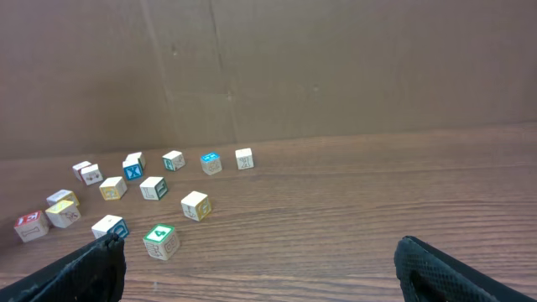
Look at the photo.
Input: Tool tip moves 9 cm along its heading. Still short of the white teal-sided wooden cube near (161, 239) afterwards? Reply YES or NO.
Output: YES
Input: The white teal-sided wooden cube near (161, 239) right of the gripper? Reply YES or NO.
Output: NO
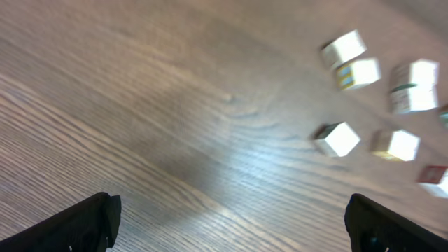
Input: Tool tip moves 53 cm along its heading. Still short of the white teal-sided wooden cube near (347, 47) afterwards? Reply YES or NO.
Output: NO
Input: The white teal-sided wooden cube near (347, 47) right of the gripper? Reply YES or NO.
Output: YES
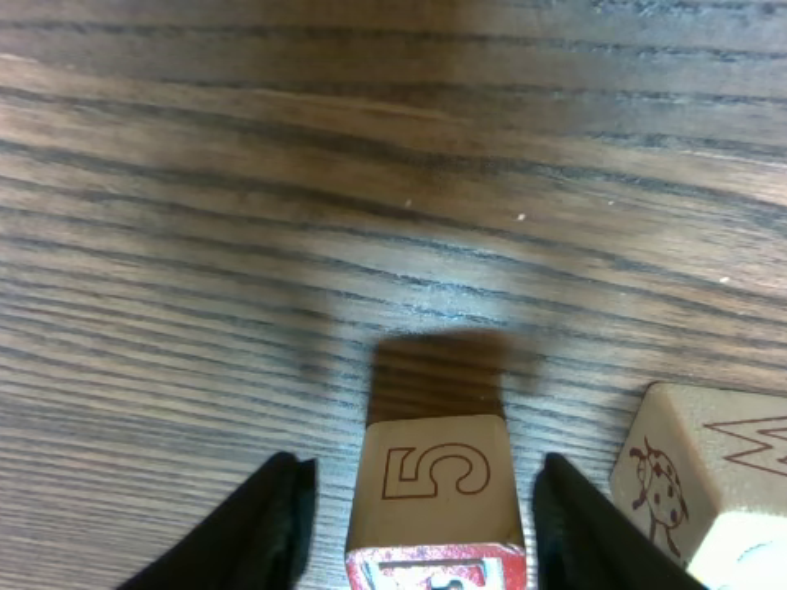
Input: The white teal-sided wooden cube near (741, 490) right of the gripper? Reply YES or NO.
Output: YES
